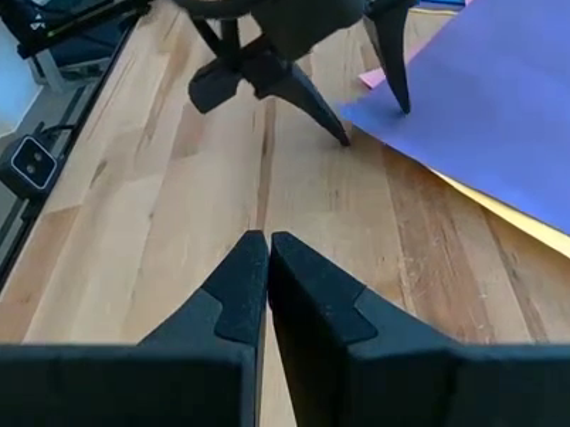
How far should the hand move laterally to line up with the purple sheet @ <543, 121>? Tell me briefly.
About 17.2 centimetres right.
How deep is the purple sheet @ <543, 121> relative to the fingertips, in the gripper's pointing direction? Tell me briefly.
16.3 centimetres along the approach axis.
